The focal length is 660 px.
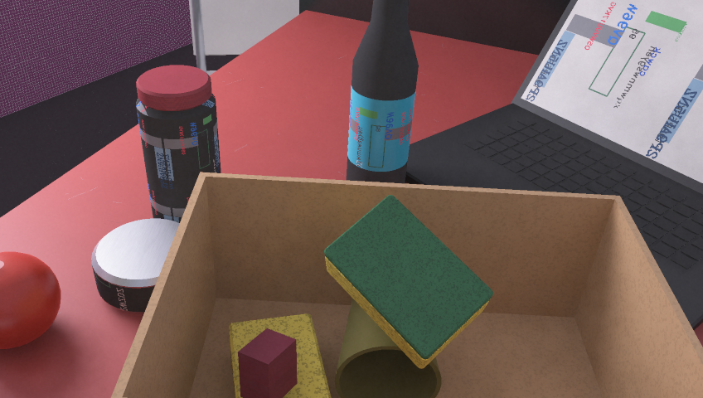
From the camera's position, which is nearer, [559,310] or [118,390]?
[118,390]

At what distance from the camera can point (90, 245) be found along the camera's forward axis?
0.579 metres

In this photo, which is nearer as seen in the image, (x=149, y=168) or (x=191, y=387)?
(x=191, y=387)

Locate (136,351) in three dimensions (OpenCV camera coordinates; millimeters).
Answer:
(-108, 76, 330)

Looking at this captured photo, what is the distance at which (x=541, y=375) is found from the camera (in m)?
0.482

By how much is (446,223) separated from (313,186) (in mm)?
101

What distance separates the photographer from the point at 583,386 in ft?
1.558

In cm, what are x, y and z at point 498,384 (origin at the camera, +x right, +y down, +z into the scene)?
(10.6, 13.3, 47.3)

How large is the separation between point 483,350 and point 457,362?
2.6 centimetres

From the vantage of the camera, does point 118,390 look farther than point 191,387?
No

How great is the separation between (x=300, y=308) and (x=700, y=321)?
321mm

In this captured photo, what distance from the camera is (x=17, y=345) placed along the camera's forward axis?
1.523 feet

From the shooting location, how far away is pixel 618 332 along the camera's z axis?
1.467ft

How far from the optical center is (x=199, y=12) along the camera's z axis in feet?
6.209

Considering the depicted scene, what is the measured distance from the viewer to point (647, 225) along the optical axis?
62.6cm

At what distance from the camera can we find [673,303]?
0.380 meters

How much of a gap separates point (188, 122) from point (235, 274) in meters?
0.126
